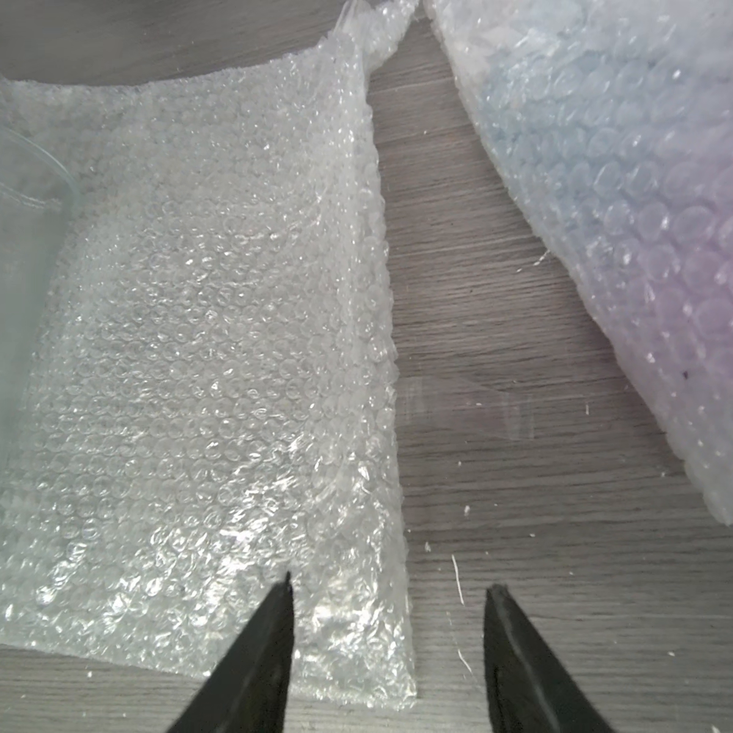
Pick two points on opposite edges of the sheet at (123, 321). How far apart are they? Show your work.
Actual size ≈ 31.3 cm
Edge pixels: (123, 87), (123, 664)
Size in the image = 664 − 87 = 577 px
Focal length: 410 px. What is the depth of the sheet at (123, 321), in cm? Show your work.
Depth = focal length × actual size ÷ size in the image = 410 × 31.3 ÷ 577 = 22.2 cm
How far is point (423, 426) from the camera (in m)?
0.18
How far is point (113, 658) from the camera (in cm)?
18.5
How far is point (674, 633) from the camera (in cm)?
14.3
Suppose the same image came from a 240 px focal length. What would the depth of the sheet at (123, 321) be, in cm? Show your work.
Depth = focal length × actual size ÷ size in the image = 240 × 31.3 ÷ 577 = 13.0 cm
